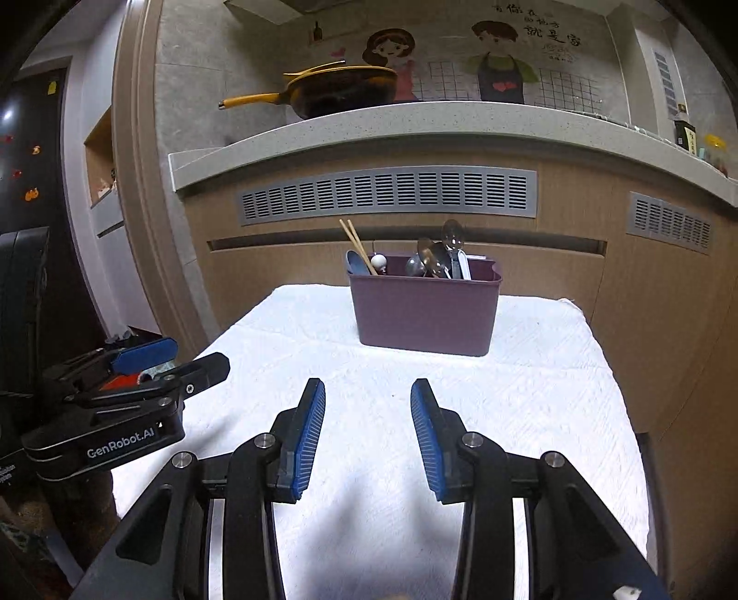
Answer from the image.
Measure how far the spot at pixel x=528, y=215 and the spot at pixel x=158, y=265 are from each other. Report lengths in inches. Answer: 31.5 in.
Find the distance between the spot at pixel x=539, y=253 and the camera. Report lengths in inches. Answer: 16.4 in.
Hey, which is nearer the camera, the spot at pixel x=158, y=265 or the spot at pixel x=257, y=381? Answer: The spot at pixel x=257, y=381.
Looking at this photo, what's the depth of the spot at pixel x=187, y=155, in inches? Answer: 21.7 in.
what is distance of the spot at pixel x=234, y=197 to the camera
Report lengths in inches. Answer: 21.6 in.
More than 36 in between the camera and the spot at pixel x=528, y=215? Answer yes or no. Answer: No.
